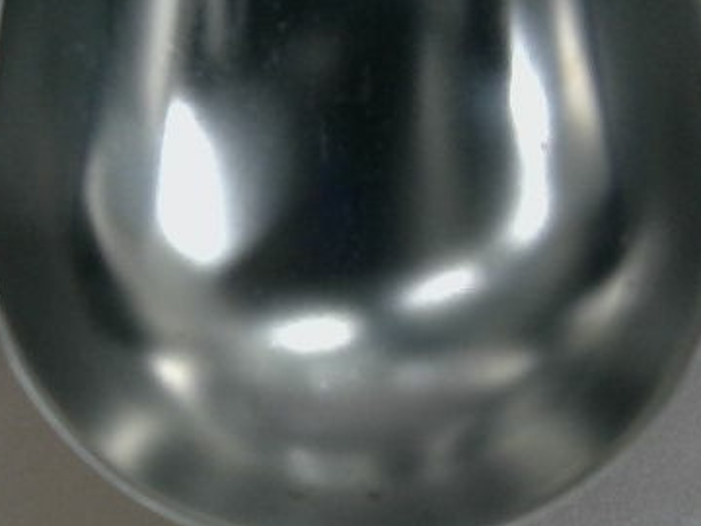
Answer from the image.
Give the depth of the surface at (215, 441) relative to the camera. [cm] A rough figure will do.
Roughly 12 centimeters
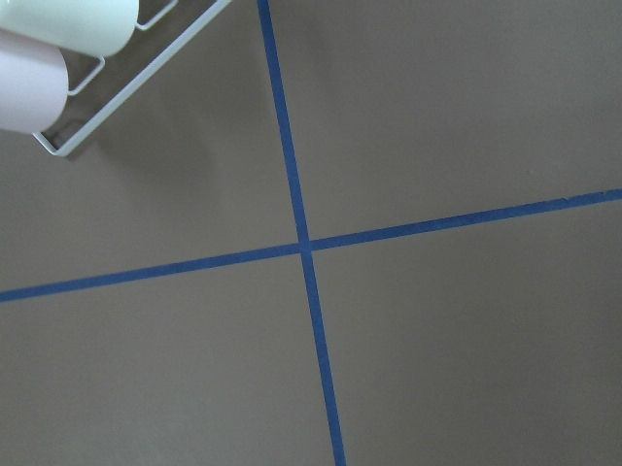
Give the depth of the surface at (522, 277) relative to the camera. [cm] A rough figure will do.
Roughly 40 centimeters
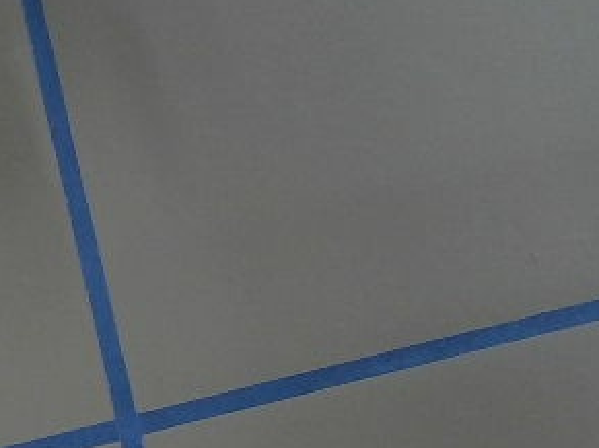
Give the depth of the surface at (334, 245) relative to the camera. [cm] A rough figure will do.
Roughly 46 centimeters
